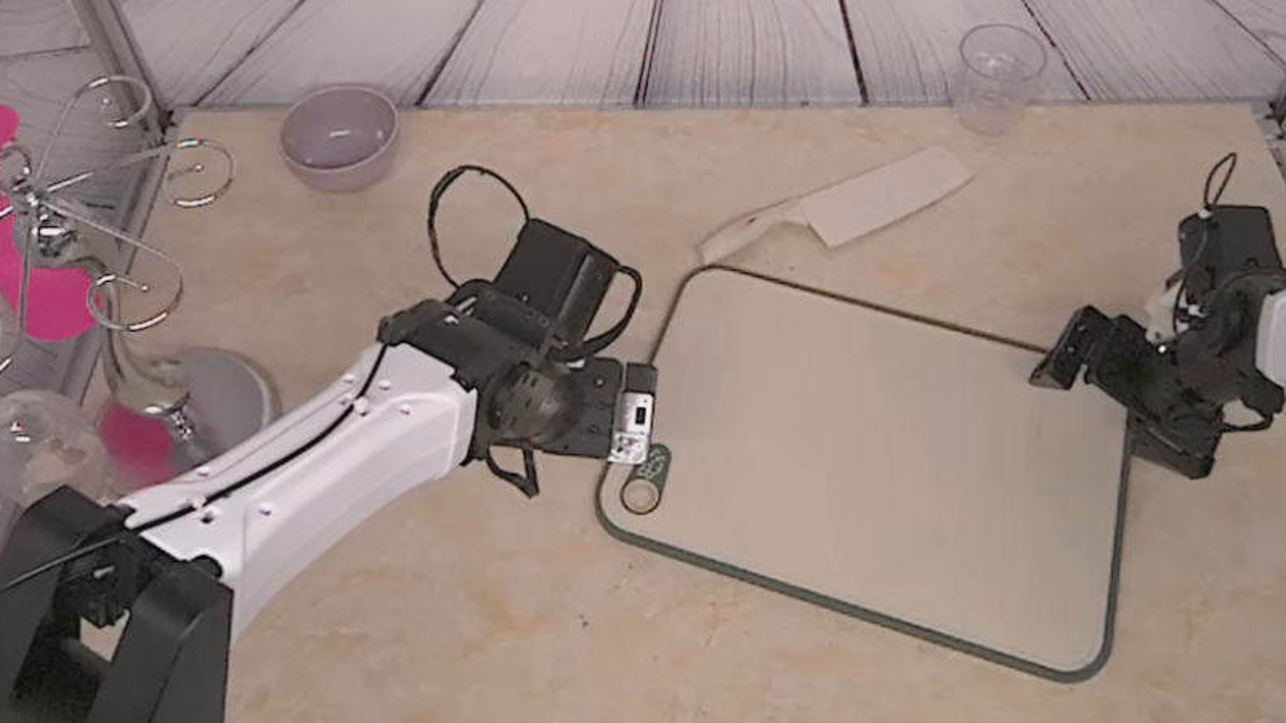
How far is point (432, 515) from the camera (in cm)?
94.9
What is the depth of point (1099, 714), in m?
0.856
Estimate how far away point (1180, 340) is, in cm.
84.7
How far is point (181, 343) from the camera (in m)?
1.055
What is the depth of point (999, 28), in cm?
119.5
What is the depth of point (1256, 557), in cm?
91.5
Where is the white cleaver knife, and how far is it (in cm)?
(836, 214), 115.1 cm
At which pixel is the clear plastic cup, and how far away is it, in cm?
(999, 60), 122.1 cm
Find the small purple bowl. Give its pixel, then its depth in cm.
(337, 137), 117.9 cm
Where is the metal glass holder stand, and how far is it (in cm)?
(64, 201), 78.3 cm
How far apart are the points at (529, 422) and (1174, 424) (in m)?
0.482
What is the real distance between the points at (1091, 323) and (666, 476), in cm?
35.1
